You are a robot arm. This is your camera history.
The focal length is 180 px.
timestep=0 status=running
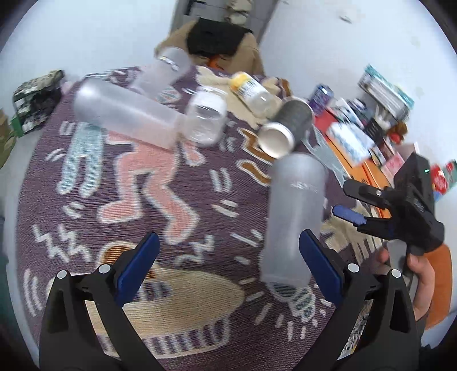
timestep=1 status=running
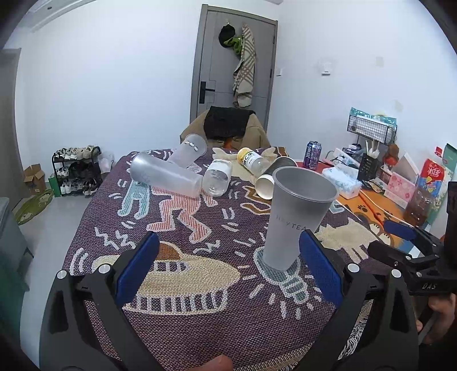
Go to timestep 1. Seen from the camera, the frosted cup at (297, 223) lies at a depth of 18.7 cm.
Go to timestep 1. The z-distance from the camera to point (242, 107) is 167.7 cm.
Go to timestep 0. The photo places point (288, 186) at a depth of 19.7 cm.
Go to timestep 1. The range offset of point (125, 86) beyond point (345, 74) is 51.5 cm.
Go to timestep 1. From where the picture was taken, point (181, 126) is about 173.2 cm away.
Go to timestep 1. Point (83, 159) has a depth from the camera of 133.9 cm.
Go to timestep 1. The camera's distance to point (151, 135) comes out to 167.6 cm.
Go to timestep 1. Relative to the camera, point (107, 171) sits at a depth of 150.6 cm.
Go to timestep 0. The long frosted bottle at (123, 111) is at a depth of 20.8 cm.
